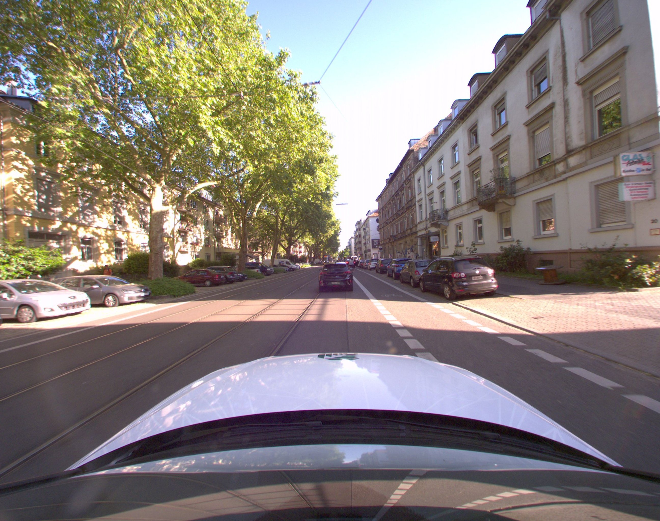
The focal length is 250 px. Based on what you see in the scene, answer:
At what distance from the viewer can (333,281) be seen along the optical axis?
11368mm

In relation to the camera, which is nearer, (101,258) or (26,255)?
(26,255)

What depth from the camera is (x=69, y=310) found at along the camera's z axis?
8.93 metres

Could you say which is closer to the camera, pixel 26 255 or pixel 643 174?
pixel 643 174

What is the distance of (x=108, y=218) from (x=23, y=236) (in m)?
7.36

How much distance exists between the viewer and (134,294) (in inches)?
461

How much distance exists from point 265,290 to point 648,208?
15.9 metres

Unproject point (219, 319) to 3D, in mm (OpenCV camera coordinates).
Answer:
(-3213, 1678, 6883)

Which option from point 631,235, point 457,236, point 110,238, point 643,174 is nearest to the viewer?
point 643,174

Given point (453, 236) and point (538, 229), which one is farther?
point (453, 236)

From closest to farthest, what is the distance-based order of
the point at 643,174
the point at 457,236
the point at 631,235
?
the point at 643,174 → the point at 631,235 → the point at 457,236

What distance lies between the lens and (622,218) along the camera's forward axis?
357 inches

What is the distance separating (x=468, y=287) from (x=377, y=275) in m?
14.8

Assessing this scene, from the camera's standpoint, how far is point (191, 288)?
613 inches

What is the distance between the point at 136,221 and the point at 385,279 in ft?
89.5

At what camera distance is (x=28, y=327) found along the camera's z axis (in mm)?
7801

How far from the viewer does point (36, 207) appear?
17302 millimetres

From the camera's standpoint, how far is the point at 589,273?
8932 millimetres

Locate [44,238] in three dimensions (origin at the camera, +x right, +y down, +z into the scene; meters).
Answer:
(-22.62, -1.57, 19.28)

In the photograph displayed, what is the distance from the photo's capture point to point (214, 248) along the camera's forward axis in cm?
4334

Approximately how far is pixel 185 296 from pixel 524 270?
61.5 feet

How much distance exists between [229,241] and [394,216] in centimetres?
3265

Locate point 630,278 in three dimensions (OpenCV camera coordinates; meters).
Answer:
(10.26, 0.66, 8.57)
